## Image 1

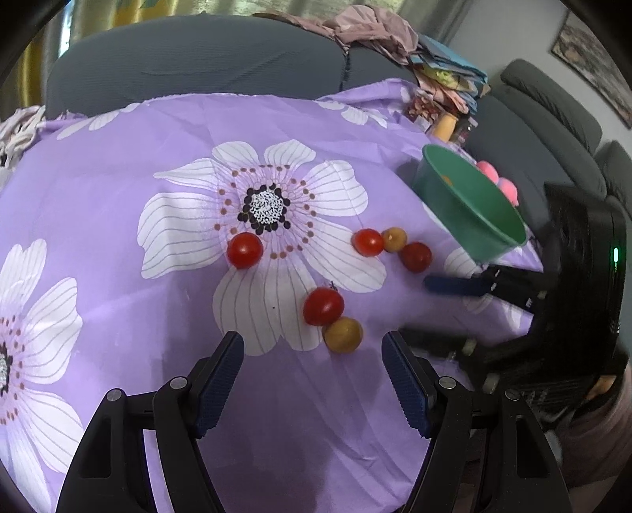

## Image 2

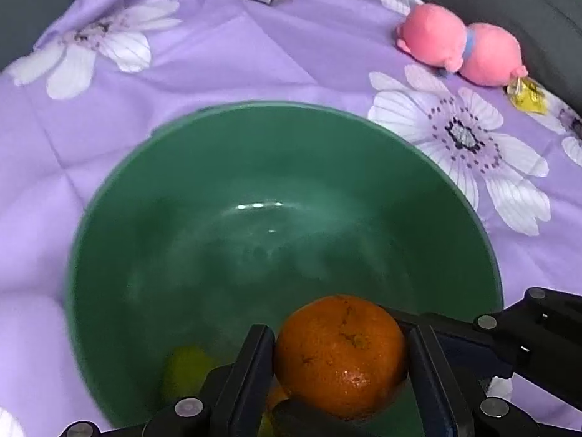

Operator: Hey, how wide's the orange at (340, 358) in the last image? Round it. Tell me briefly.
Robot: Around 4 cm across.
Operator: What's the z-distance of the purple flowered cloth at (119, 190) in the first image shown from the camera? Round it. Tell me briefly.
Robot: 17 cm from the camera.
